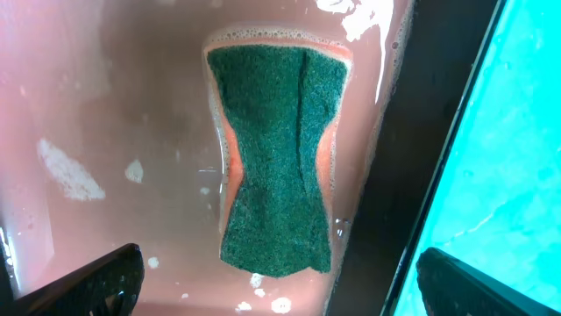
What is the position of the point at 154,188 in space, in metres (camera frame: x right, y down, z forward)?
(-0.061, 0.014, 0.136)

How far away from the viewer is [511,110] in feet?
0.420

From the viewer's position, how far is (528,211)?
0.489 feet

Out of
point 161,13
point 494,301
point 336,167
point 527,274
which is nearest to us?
point 494,301

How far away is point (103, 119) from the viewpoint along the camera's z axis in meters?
0.123

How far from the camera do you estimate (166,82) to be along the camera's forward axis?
11.8 centimetres

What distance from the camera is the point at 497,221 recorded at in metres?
0.151

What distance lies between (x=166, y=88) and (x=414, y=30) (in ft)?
0.342

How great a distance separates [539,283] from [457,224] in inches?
2.91

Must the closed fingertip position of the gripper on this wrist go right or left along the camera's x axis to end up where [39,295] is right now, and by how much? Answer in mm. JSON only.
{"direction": "left", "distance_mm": 50}

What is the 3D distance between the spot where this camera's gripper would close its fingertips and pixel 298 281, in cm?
7.5

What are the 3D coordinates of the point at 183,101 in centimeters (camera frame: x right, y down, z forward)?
(-4.2, -2.5, 12.2)

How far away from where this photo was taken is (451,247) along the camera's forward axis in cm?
15.6

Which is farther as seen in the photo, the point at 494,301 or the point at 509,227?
the point at 509,227

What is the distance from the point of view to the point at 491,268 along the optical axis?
163 mm

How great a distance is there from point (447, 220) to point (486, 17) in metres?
0.097

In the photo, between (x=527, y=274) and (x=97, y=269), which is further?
(x=527, y=274)

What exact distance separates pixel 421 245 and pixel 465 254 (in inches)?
1.08

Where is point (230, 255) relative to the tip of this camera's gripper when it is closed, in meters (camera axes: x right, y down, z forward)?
(-0.020, 0.007, 0.024)

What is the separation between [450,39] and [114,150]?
0.493ft

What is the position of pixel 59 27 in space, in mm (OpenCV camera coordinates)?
(-86, -51, 109)

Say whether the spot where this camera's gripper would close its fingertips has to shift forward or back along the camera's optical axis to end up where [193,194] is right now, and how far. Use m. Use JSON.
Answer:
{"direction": "forward", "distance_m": 0.043}

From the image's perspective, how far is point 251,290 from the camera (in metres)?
0.162

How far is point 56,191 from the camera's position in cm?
13.5

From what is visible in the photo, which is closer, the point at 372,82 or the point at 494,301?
the point at 494,301

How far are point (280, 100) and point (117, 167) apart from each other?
3.44 inches

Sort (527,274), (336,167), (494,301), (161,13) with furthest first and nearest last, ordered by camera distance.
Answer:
(527,274)
(336,167)
(161,13)
(494,301)
